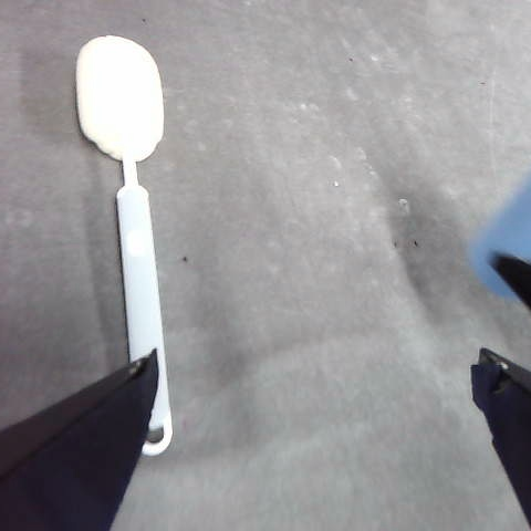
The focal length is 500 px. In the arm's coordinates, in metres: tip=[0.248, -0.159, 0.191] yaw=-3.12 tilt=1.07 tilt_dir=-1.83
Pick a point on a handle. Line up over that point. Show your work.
Handle: at (144, 315)
Spot straight below the gripper: (163, 504)
Offset right in the picture ≈ -0.033 m
Offset up in the picture ≈ 0.092 m
Picture right, in the arm's axes = (cos(yaw), sin(yaw)) = (cos(-3.12), sin(-3.12)) = (-1.000, -0.022)
Picture up, in the arm's axes = (-sin(yaw), cos(yaw)) = (0.022, -1.000)
Move = offset right · picture right + offset up · picture up = -0.033 · (-1.000, -0.022) + 0.092 · (0.022, -1.000) = (0.035, -0.091) m
Target = tip + move = (0.248, -0.159) + (0.035, -0.091) = (0.283, -0.250) m
Length of the move = √(0.035² + (-0.091)²) = 0.097 m
Lined up to begin with (within 0.02 m)? 0.097 ≥ 0.02, so no
